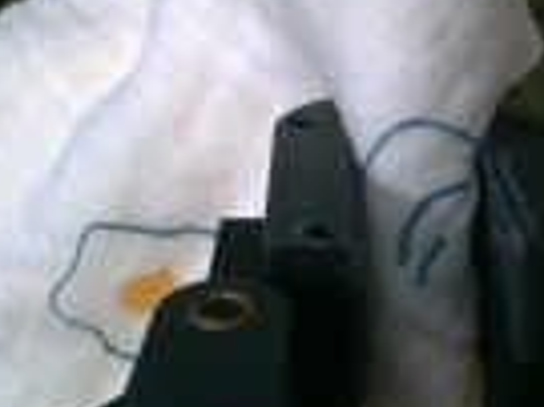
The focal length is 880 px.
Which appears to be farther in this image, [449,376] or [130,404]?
[449,376]

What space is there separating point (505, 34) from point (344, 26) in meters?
0.017

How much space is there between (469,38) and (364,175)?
0.018 metres

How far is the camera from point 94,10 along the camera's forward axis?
0.152 m

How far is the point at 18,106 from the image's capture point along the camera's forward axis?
6.05 inches

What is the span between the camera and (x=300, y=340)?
0.076 m

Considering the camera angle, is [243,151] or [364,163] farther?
[243,151]

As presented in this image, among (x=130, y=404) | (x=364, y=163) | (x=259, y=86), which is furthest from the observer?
(x=259, y=86)

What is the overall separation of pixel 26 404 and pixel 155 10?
0.191ft

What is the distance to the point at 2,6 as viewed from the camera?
45.3 centimetres

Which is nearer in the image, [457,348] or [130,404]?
[130,404]

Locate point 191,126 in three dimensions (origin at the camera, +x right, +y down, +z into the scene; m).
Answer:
(-0.011, -0.010, 0.117)

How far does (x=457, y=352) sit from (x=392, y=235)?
0.014 metres

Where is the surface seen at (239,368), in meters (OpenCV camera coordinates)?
(-0.002, 0.012, 0.064)

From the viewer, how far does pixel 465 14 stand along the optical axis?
0.288 feet

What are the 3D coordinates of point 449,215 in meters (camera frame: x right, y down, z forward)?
(0.018, 0.001, 0.088)

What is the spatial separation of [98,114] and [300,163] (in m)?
0.050

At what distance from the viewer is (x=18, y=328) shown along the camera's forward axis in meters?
0.131

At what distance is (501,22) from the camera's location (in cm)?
9.0

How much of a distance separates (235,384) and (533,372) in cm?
2.9

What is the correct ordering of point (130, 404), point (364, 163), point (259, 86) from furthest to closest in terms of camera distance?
point (259, 86)
point (364, 163)
point (130, 404)

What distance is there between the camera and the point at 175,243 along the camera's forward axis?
0.119m

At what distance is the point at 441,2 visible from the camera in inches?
3.44
